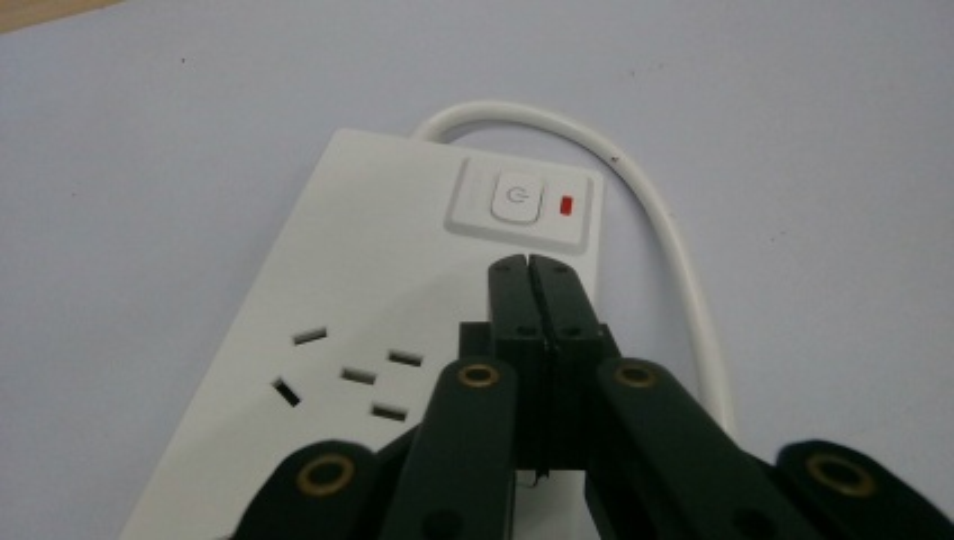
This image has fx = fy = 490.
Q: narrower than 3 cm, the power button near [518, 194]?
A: yes
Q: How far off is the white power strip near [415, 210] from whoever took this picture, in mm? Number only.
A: 136
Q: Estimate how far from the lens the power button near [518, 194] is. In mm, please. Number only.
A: 138
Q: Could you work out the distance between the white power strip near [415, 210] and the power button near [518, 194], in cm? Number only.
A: 2.9
